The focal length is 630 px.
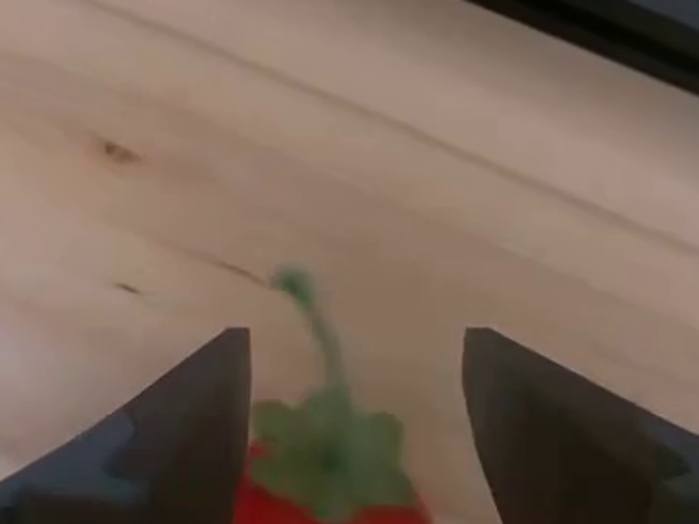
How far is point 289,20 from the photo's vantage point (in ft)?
0.467

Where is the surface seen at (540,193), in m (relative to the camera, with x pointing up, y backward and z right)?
(0.015, -0.142, 0.042)

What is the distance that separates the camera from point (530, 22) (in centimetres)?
14.6

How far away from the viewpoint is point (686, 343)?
0.460 ft

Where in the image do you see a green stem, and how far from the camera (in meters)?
(328, 503), 0.125 meters

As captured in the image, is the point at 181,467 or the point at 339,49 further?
the point at 339,49

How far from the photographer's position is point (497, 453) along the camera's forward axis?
9.4cm

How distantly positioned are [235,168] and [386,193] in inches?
1.32

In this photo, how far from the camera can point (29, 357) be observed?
0.127 meters

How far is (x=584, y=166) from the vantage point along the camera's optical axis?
144 millimetres

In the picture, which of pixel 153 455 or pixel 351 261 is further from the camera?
pixel 351 261

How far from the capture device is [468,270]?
0.138 metres

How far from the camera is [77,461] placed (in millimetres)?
60

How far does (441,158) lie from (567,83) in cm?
3.5

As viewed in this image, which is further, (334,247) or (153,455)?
(334,247)

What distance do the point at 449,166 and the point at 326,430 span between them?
0.207ft

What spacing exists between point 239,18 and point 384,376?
0.087 metres

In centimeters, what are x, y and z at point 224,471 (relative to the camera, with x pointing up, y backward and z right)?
(-2.8, -8.4, -1.7)
